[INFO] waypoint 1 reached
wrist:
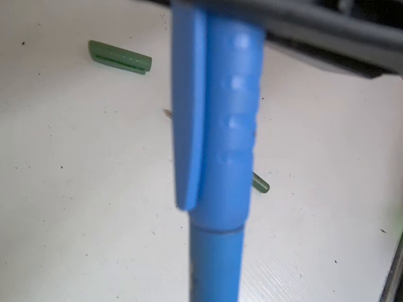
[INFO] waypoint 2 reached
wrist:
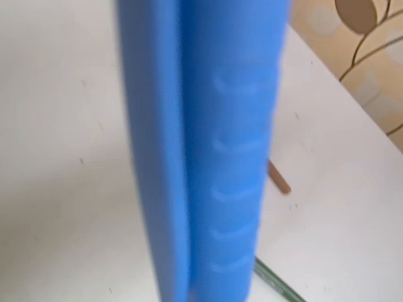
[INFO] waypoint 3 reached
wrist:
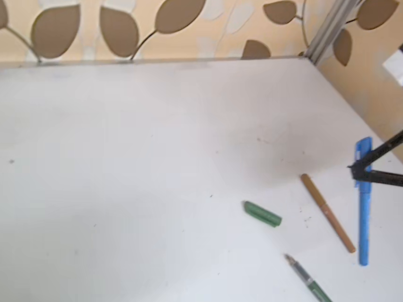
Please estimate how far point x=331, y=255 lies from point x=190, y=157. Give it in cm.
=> 25.3
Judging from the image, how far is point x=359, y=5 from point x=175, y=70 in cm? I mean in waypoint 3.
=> 50.0
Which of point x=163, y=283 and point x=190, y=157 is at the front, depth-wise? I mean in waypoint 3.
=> point x=163, y=283
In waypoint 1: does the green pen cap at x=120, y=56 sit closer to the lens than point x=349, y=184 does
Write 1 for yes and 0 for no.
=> 1
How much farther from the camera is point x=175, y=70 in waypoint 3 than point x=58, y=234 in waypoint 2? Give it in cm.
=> 38.2
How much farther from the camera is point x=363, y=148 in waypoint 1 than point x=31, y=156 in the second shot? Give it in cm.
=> 14.7
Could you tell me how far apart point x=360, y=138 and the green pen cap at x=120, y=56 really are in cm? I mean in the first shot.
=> 32.1
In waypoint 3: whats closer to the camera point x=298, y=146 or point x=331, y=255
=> point x=331, y=255
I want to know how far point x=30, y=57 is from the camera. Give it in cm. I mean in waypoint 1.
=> 27.6
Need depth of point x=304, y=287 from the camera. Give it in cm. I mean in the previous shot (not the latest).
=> 32.4
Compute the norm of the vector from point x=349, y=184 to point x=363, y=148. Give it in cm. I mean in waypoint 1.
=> 6.7
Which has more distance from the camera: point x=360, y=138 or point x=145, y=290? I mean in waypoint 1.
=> point x=360, y=138
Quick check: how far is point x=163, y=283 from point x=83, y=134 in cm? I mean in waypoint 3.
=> 23.1
